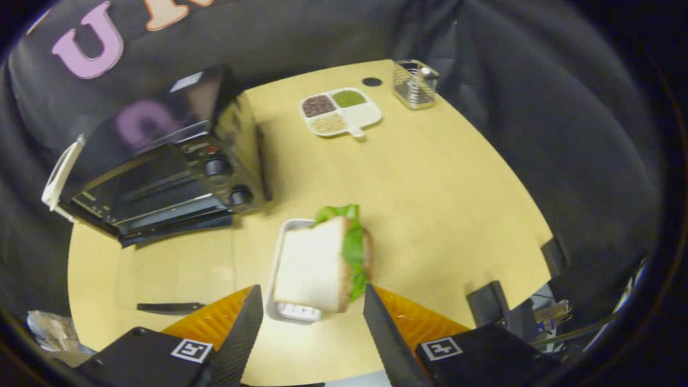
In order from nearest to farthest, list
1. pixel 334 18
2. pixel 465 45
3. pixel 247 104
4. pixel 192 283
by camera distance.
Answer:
pixel 192 283 → pixel 247 104 → pixel 334 18 → pixel 465 45

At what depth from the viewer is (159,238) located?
1.104 ft

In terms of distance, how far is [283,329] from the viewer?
27.5 centimetres

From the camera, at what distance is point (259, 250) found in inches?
13.38

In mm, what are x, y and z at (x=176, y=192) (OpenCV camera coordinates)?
(-300, -3, 353)

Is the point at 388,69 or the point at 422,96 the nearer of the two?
the point at 422,96

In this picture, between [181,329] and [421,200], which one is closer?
[181,329]

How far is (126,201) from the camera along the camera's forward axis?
325 mm

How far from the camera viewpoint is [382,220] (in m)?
0.358

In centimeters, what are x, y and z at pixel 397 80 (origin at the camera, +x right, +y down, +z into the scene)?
(13.2, -30.3, 49.1)

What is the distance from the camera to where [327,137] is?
0.462 metres

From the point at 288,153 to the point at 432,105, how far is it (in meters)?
0.370

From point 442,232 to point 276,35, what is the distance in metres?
0.665

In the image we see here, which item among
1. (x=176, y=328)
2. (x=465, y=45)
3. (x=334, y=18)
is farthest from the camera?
(x=465, y=45)

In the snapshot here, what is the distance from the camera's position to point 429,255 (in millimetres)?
321

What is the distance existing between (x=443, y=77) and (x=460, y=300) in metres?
0.892

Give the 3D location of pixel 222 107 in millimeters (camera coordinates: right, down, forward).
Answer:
(-152, -128, 257)

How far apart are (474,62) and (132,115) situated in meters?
0.993

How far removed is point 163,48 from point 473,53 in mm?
981

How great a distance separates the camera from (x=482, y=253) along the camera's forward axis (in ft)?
1.034

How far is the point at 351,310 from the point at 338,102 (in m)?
0.484

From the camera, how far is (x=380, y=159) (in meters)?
0.428

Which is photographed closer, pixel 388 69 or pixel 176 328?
pixel 176 328
